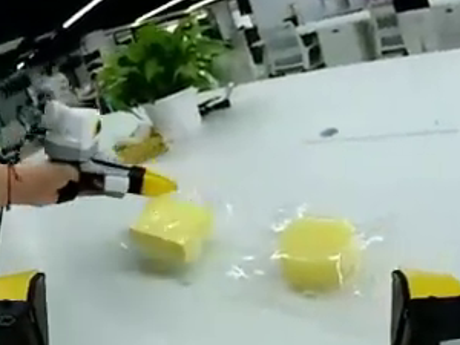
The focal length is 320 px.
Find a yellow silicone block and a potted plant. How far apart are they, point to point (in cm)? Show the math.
Yellow silicone block: at (316, 247), depth ~ 27.5 cm
Potted plant: at (157, 74), depth ~ 77.7 cm
Gap in the image plane ~ 34.8 cm
Depth gap = 77.7 - 27.5 = 50.2 cm
Distance = sqrt(gap in the image plane**2 + depth gap**2) = sqrt(34.8**2 + 50.2**2) = 61.1 cm
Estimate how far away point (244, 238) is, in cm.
38.8
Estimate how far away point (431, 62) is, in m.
0.791
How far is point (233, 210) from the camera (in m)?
0.459
